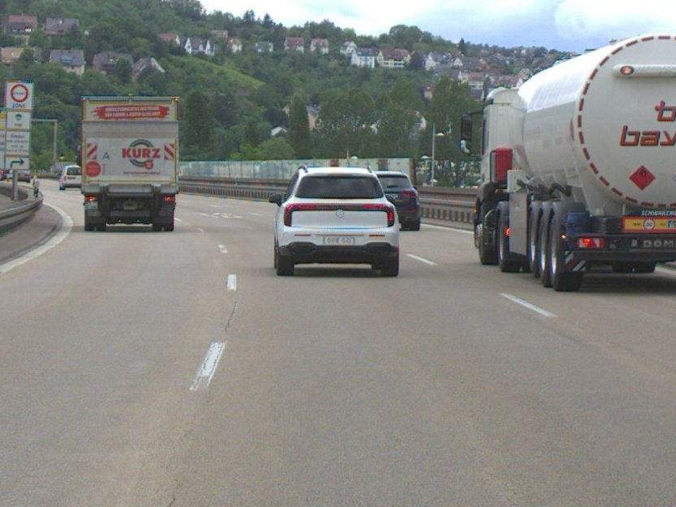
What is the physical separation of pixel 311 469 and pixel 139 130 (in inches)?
2286

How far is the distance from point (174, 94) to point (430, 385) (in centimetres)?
5269

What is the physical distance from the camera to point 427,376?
68.6 feet

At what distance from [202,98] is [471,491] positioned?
59.0m

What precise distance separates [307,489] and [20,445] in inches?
104

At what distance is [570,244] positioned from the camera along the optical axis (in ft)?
127

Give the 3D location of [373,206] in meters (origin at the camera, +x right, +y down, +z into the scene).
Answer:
(0.53, -0.68, 41.33)

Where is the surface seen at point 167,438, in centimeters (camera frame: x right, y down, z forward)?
(-97, 105, 1601)

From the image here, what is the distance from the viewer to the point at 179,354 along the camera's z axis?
77.4 feet

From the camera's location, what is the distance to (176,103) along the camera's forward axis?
72202 millimetres

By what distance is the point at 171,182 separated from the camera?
72175 mm

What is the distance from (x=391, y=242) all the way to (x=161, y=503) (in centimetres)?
2845

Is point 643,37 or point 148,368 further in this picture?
point 643,37

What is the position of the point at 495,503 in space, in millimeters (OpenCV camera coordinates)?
(728, 1149, 12998)

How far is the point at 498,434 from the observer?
1643 cm

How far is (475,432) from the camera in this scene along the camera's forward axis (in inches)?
652

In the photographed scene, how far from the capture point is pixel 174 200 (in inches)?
2882

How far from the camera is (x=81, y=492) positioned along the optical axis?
522 inches

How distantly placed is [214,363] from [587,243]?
15.6 meters
